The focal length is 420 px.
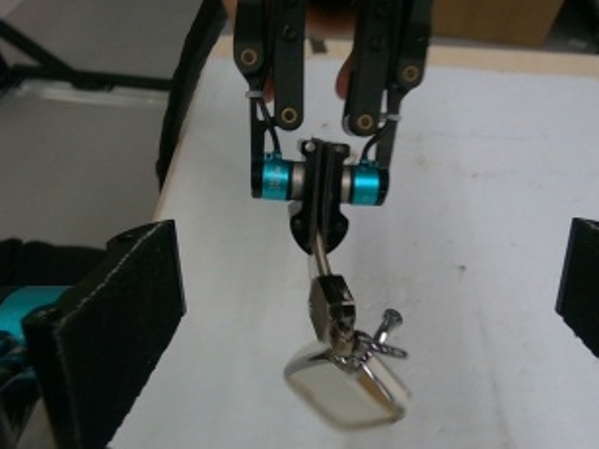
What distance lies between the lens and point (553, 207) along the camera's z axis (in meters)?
0.404

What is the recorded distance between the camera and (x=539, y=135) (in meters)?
0.477

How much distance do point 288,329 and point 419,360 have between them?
3.85 inches

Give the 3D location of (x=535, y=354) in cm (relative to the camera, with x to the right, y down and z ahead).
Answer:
(17.8, 9.8, 30.7)

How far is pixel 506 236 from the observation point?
0.379 m

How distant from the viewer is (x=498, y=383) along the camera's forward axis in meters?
0.293

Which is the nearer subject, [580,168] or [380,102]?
[380,102]

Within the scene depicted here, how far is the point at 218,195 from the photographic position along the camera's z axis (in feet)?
1.321

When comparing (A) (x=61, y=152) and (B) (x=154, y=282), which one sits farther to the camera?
(A) (x=61, y=152)

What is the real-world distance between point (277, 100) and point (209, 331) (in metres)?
0.212

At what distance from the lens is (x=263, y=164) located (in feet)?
0.510

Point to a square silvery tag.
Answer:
(347, 391)

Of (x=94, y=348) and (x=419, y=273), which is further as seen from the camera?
(x=419, y=273)

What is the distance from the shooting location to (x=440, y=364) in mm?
301

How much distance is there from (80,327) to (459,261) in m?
0.344

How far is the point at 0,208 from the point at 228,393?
113.6 cm

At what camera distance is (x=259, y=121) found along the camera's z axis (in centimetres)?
15.5

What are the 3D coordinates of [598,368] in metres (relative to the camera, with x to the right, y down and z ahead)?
(0.222, 0.107, 0.300)
